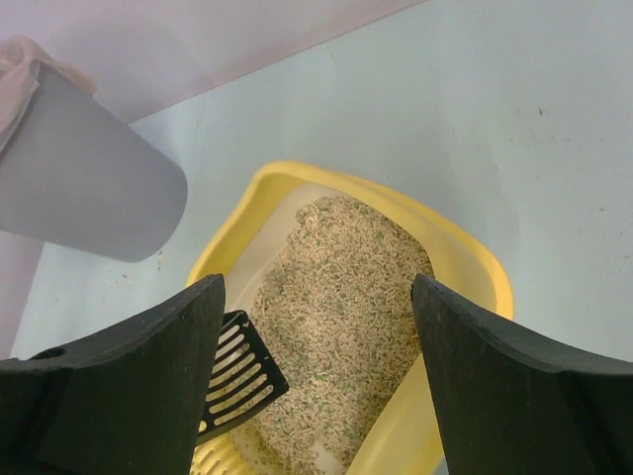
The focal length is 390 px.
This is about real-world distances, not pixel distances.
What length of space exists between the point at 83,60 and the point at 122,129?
25.2 centimetres

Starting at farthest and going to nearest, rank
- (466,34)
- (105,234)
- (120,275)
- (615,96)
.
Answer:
(120,275) > (105,234) > (466,34) > (615,96)

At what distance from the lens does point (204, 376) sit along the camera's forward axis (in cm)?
12.2

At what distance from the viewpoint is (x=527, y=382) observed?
0.220ft

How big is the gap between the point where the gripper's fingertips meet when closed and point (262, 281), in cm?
33.7

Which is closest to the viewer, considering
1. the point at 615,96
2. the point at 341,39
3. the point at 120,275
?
the point at 615,96

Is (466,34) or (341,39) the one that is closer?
(466,34)

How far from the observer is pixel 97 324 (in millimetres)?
645

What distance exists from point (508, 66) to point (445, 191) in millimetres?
173

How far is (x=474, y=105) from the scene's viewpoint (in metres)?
0.46

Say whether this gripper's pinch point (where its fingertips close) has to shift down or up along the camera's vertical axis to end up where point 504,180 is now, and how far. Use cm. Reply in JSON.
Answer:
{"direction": "up", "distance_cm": 8.0}

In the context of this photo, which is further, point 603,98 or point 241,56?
point 241,56

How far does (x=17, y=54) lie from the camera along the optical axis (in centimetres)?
48.8

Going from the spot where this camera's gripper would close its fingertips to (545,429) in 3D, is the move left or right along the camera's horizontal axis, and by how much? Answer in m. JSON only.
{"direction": "right", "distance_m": 0.038}

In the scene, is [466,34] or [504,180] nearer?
[504,180]

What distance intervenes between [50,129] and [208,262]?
271 mm

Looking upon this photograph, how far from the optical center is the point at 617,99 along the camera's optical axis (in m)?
0.39

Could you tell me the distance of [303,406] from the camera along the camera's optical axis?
407mm

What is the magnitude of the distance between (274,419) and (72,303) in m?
0.50

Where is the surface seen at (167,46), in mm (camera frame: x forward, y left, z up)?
(654, 262, 332)

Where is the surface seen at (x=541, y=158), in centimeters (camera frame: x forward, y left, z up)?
(40.0, -23.0, 8.5)

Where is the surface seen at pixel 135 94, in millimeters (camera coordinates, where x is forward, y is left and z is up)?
(765, 369, 291)

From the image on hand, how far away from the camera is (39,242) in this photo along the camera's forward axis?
83.9 cm

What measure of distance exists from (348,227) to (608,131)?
0.28m

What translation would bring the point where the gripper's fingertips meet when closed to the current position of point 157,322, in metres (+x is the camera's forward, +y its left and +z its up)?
(-0.055, 0.039, -0.003)

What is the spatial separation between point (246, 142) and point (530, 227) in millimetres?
436

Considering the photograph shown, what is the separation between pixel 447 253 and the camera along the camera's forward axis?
270 mm
